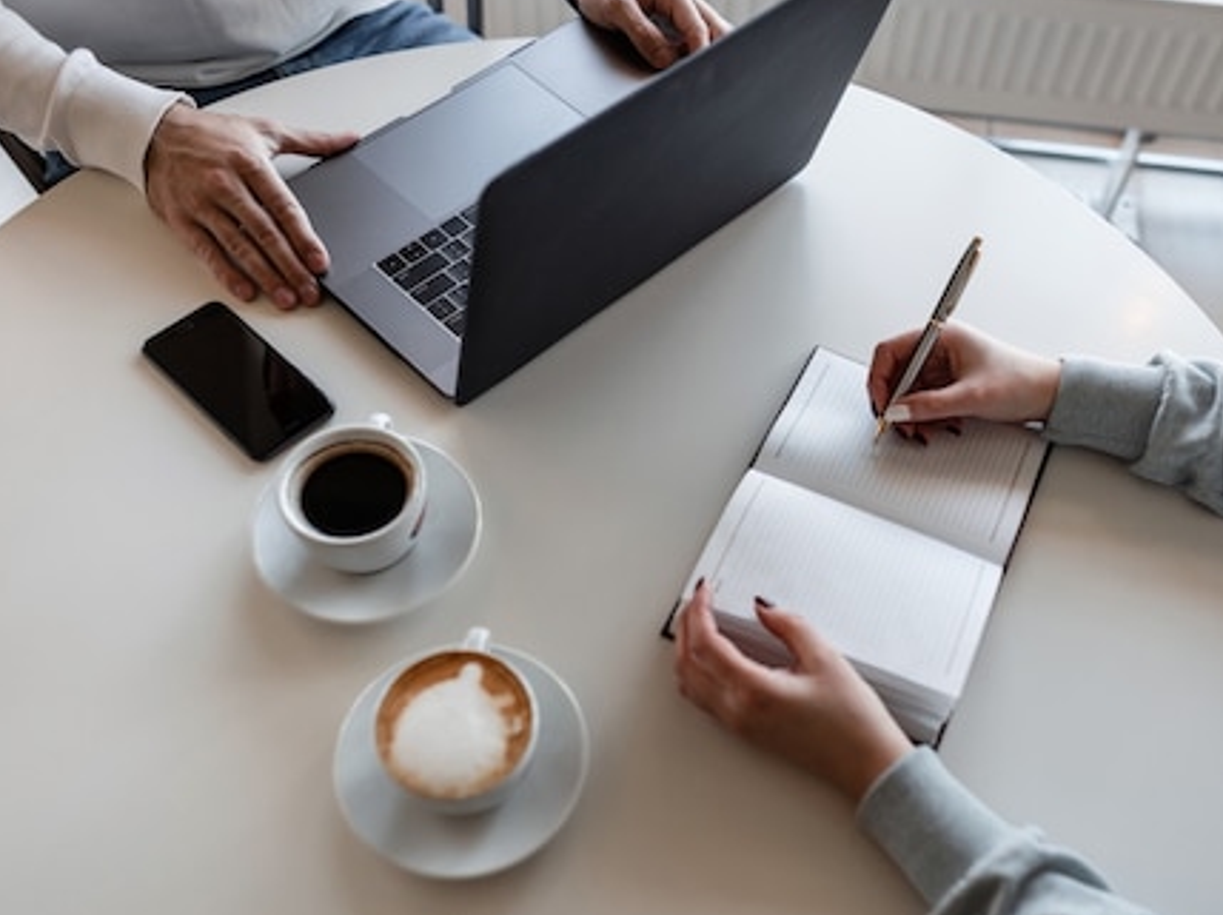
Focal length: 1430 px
Measured from the camera, the open notebook located at (873, 540) is 923mm away.
From the lens, the gold pen located at (933, 326) is about 944mm away.
The distance from the camera to the spot at pixel (896, 272) is 1089mm.
In the real scene, the lined notebook page located at (850, 588) and the white saucer located at (477, 830) are separated by 276mm, point to point.
